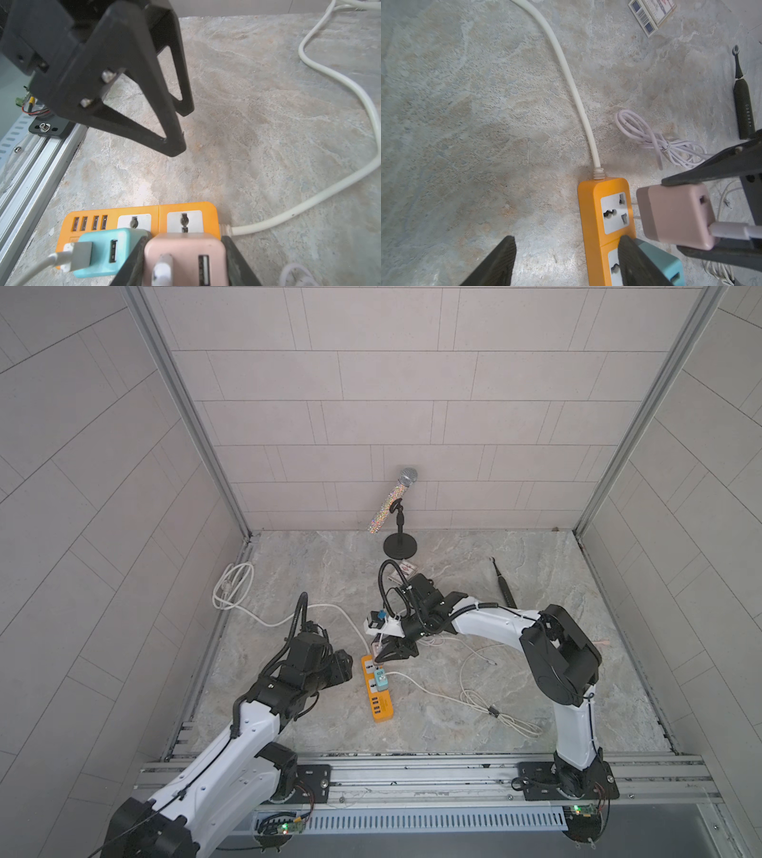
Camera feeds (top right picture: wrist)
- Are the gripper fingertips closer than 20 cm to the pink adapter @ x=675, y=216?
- Yep.
